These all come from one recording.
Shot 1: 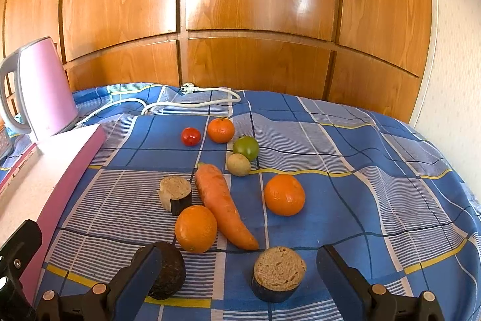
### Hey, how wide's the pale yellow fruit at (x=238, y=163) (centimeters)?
~2.8 cm

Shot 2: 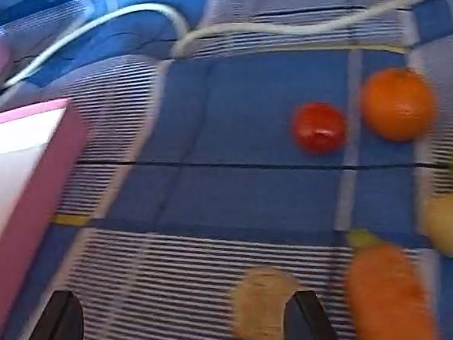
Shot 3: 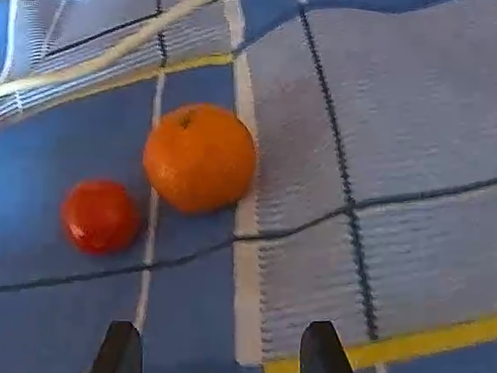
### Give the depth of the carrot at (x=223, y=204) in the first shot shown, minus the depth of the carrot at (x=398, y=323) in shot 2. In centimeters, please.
2.8 cm

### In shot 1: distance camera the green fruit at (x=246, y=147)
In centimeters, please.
~24.4 cm

